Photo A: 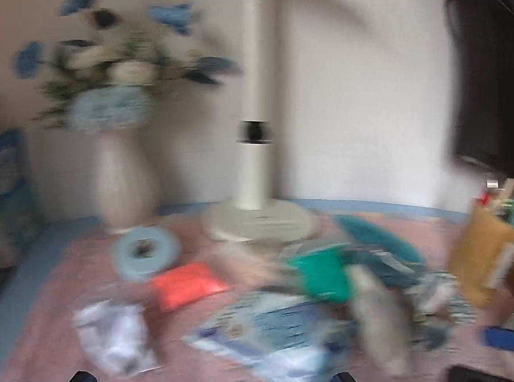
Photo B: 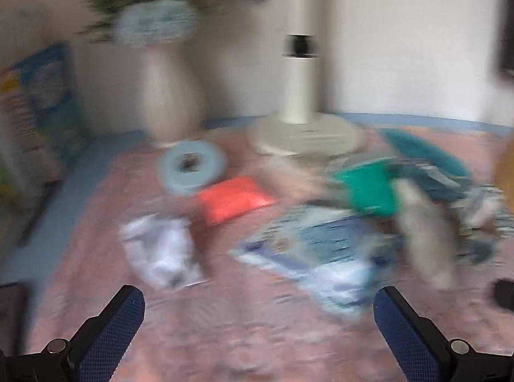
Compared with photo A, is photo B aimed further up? No.
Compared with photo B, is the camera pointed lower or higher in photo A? Higher.
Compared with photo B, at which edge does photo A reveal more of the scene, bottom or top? Top.
